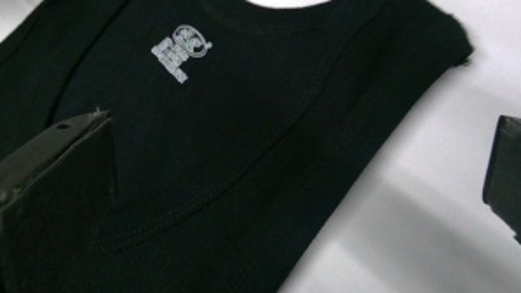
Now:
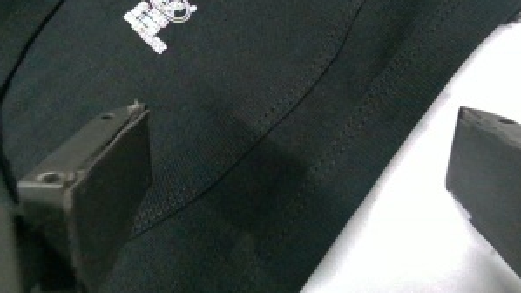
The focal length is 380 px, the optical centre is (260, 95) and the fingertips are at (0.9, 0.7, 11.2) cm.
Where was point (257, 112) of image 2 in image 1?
[259, 134]
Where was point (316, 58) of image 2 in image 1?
[306, 91]
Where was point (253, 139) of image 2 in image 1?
[256, 155]
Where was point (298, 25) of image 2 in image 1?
[293, 63]
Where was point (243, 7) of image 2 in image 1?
[249, 46]
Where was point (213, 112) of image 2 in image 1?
[225, 133]
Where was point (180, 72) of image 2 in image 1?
[198, 99]
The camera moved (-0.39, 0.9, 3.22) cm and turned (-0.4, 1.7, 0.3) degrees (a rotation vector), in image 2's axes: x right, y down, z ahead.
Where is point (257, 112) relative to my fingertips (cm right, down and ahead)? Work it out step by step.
In image 1: (259, 134)
Lens distortion: small
With the camera's turn undone = (259, 134) rotated by (0.4, -1.7, -0.3) degrees = (248, 131)
Disparity in y = 131 - 112 = 19 px
Pixels from centre = 131 - 95 = 36 px
Depth = (focal length * move down - pixels from centre * move ahead) / disparity = (380 * 0.9 - 36 * 3.22) / 19 = (342 - 115.92) / 19 = 226.08 / 19 = 11.9 cm
Right of the camera = (x - centre x) * depth / focal length = (257 - 260) * 11.9 / 380 = -0.1 cm
Down from the camera = (y - centre y) * depth / focal length = (112 - 95) * 11.9 / 380 = 0.5 cm
Offset = (right, down, depth) - fingertips = (-0.1, 0.5, 11.9) - (0.9, 0.7, 11.2) = (-1.0, -0.2, 0.7) cm
If I closed now, would that point be between the fingertips? maybe
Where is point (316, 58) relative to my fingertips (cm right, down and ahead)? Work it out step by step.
In image 1: (306, 91)
Lens distortion: small
With the camera's turn undone = (306, 91) rotated by (0.4, -1.7, -0.3) degrees = (295, 88)
Disparity in y = 88 - 58 = 30 px
Pixels from centre = 88 - 95 = -7 px
Depth = (focal length * move down - pixels from centre * move ahead) / disparity = (380 * 0.9 - (-7) * 3.22) / 30 = (342 - (-22.54)) / 30 = 364.54 / 30 = 12.2 cm
Right of the camera = (x - centre x) * depth / focal length = (316 - 260) * 12.2 / 380 = 1.8 cm
Down from the camera = (y - centre y) * depth / focal length = (58 - 95) * 12.2 / 380 = -1.2 cm
Offset = (right, down, depth) - fingertips = (1.8, -1.2, 12.2) - (0.9, 0.7, 11.2) = (0.9, -1.9, 1.0) cm
If I closed now, would that point be between the fingertips? maybe
